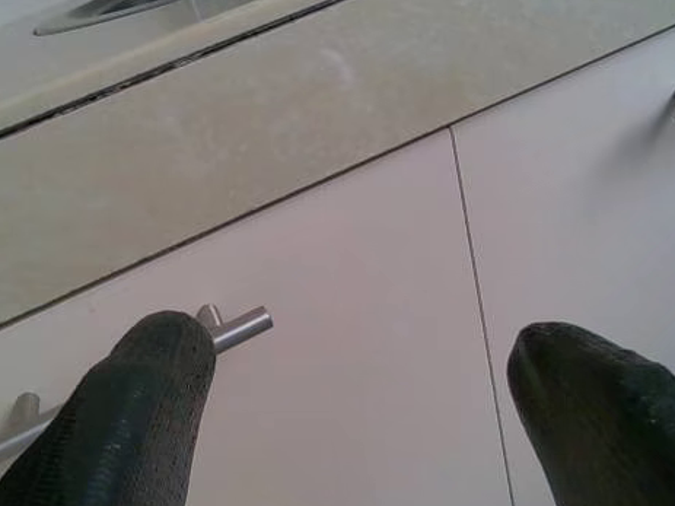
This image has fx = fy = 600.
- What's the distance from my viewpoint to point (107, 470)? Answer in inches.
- I'd say 2.3in.
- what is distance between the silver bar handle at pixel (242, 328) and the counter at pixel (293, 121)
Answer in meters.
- That's roughly 0.094m.
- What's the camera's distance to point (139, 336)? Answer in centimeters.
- Point (139, 336) sits about 8.6cm away.
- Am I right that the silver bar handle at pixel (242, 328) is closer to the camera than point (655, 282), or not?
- Yes.
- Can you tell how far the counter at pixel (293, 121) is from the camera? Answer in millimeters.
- The camera is 262mm from the counter at pixel (293, 121).
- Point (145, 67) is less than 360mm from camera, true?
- Yes.
